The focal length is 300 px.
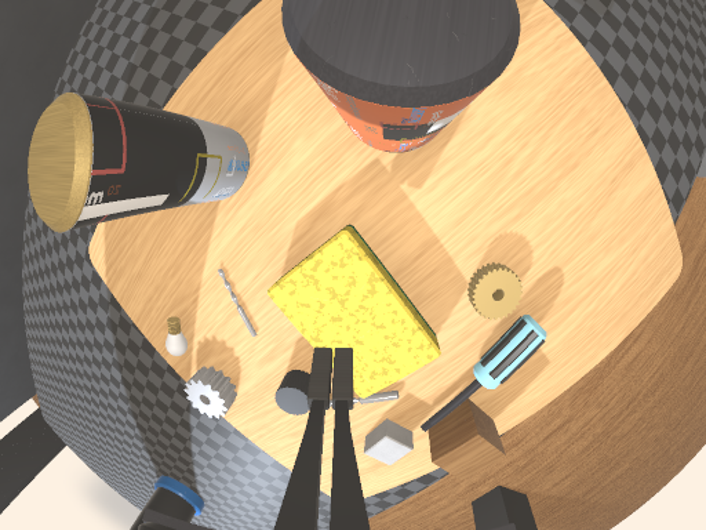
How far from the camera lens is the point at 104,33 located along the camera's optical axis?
0.165 m

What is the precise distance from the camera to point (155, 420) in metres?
0.284

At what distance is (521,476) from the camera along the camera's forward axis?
4.355 feet

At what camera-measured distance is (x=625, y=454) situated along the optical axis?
1.240 metres

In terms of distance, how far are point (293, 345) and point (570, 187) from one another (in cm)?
23.7

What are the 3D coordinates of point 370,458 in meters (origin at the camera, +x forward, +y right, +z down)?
(0.252, 0.017, 0.189)

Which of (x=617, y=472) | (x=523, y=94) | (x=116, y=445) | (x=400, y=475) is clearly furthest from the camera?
(x=617, y=472)

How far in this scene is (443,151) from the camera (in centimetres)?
17.4

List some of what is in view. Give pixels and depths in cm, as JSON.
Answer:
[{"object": "can", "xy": [127, 162], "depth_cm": 8.3}, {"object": "cap", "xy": [294, 392], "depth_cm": 20.8}, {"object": "screwdriver", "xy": [498, 362], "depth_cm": 18.5}, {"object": "sponge", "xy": [356, 312], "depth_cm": 18.1}, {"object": "gear", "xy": [491, 282], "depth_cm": 17.9}, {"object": "block", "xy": [389, 442], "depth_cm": 21.4}]

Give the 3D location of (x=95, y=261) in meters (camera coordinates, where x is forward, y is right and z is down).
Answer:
(0.231, -0.266, -0.004)

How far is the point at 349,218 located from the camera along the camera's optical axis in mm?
193

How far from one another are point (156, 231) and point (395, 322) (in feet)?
0.662

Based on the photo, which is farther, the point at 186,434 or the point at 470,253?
the point at 186,434

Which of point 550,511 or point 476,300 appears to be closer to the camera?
point 476,300

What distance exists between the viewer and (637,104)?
138 mm

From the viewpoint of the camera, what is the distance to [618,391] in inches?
43.62

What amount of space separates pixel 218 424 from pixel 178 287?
0.154 metres

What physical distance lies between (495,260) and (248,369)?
21.3 centimetres
